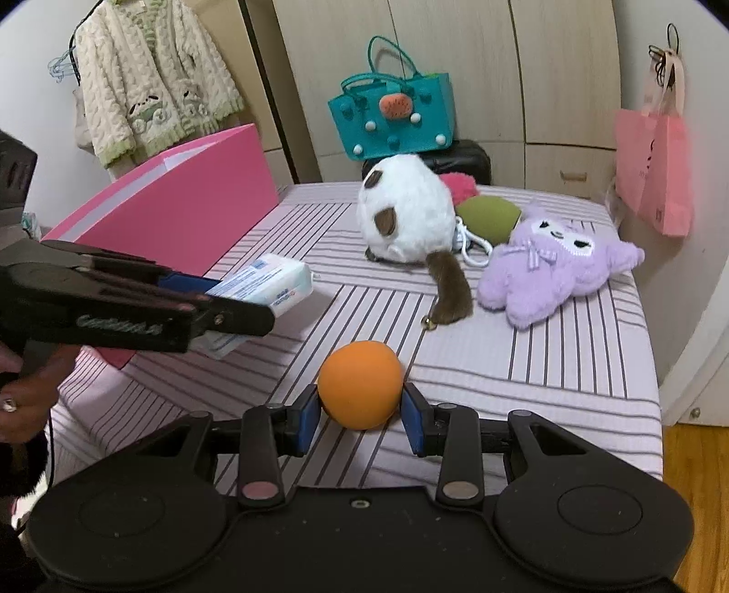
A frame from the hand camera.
Operator: For the log: distance between the striped bed at pixel (501, 365) and the orange ball at pixel (360, 384)?
Robot: Approximately 0.085 metres
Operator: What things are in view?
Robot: Orange ball, plush toys, teal bag, pink box, pink bag, knitted cardigan, striped cloth, grippers
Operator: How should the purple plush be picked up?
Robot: Grip its soft body gently
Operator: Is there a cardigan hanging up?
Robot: Yes, at the upper left
